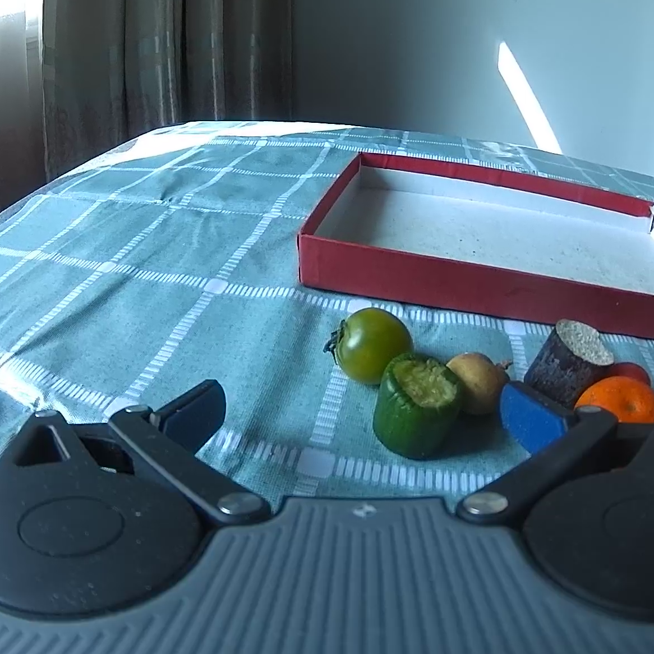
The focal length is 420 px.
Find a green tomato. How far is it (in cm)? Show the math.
Position in the image: (373, 344)
Endpoints: (341, 370), (396, 316)
Span in pixels = sqrt((396 - 341)^2 + (370 - 316)^2) = 77 px
Real span ≈ 3.4 cm
Depth = focal length * real span / span in pixels = 420 * 3.4 / 77 = 18.5 cm
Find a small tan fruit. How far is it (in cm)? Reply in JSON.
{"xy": [475, 383], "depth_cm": 16.3}
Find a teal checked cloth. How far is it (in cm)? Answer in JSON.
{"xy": [124, 275], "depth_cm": 24.8}
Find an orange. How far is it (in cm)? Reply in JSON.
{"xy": [621, 401], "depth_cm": 14.0}
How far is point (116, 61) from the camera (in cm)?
68.3
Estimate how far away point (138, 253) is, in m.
0.272
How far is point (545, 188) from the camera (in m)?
0.369
